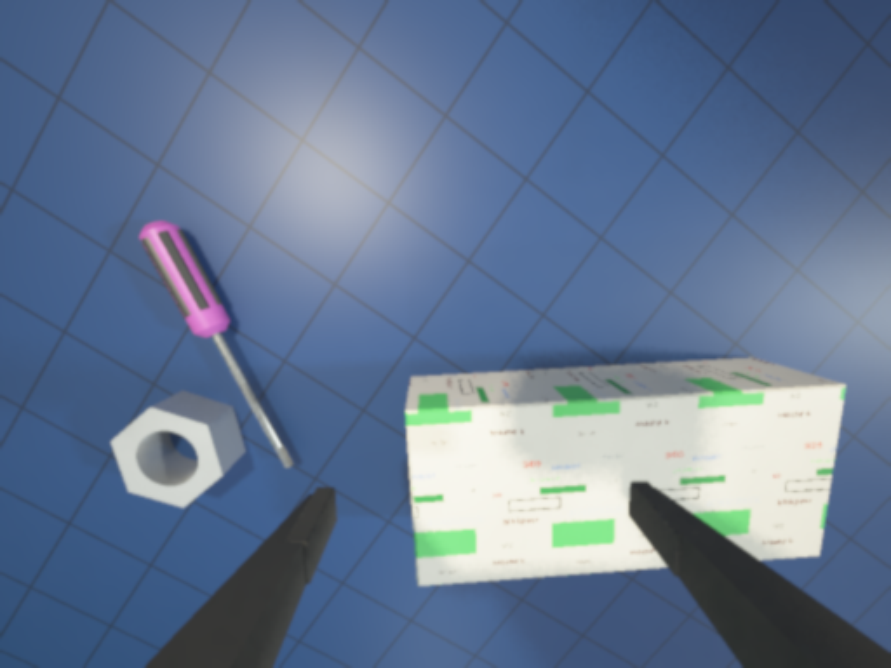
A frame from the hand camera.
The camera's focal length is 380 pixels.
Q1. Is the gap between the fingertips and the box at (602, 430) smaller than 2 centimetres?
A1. nope

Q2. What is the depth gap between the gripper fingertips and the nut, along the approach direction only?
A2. 5.7 centimetres

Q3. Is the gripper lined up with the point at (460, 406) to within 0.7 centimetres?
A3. nope

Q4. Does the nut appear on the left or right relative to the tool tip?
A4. left

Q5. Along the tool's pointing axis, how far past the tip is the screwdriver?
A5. 5.2 centimetres

